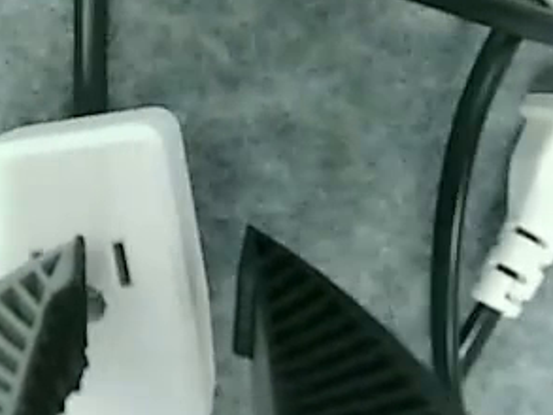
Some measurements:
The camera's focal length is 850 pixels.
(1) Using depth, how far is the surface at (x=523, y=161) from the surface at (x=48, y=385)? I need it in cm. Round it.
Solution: 10 centimeters
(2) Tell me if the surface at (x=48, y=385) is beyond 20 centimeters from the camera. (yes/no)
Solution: no
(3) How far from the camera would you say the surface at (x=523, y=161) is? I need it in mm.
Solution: 161 millimeters
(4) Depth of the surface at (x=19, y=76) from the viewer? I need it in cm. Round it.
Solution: 13 centimeters
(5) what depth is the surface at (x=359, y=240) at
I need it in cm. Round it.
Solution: 16 centimeters
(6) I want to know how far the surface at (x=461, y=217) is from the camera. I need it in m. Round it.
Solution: 0.16 meters
